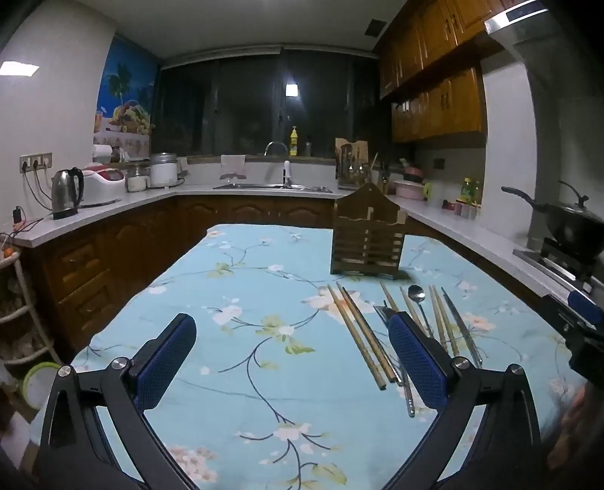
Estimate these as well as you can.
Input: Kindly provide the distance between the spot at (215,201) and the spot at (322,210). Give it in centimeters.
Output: Roughly 70.5cm
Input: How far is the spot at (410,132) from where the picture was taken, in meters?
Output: Roughly 1.452m
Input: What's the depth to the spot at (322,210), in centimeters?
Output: Roughly 146.2cm
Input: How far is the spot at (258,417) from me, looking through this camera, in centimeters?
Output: Roughly 16.5cm
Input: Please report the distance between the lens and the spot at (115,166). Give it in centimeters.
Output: Roughly 135.1cm
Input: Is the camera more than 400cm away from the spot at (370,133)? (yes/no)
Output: No
